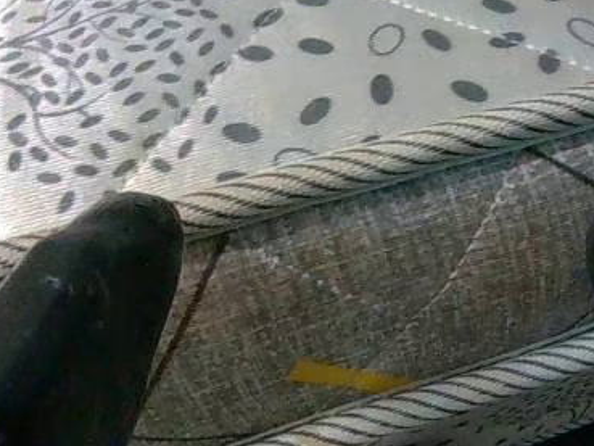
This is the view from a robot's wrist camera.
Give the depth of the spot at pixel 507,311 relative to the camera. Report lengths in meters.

0.152 meters

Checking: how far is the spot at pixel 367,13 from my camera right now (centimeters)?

16.1 centimeters

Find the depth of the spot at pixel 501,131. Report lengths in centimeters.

13.3 centimeters

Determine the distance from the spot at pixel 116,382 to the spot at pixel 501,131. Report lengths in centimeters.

9.1 centimeters

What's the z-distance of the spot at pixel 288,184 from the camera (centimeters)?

13.2 centimeters

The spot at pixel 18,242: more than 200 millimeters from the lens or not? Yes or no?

No

